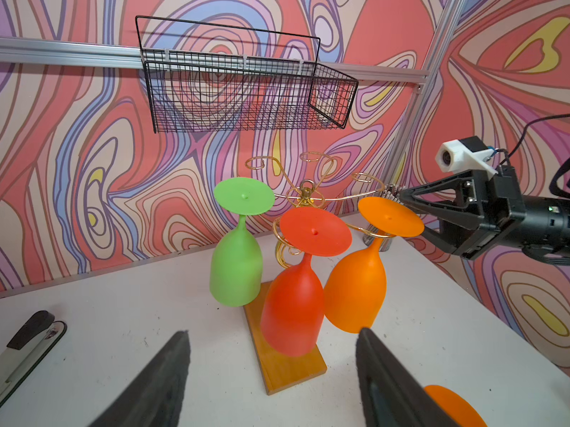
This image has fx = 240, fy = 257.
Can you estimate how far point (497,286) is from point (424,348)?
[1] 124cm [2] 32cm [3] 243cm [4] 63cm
2
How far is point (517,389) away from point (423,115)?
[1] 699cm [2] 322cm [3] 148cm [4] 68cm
4
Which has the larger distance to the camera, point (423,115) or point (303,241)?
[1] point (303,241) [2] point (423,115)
2
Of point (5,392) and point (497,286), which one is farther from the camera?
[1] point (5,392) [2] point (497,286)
2
